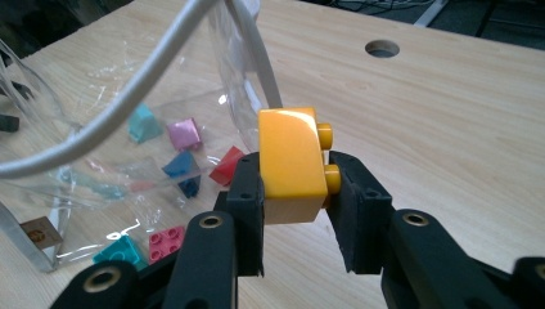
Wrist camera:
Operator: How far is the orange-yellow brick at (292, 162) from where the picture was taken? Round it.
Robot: Estimated at 0.09 metres.
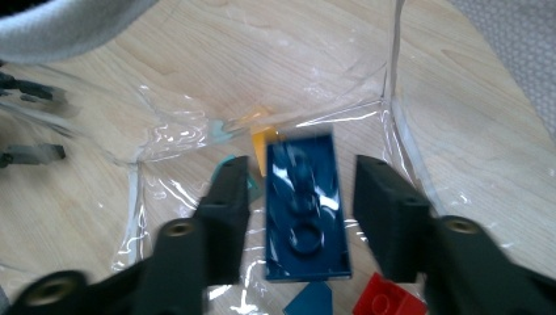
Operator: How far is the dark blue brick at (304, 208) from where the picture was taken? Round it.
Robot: Estimated at 0.09 metres.
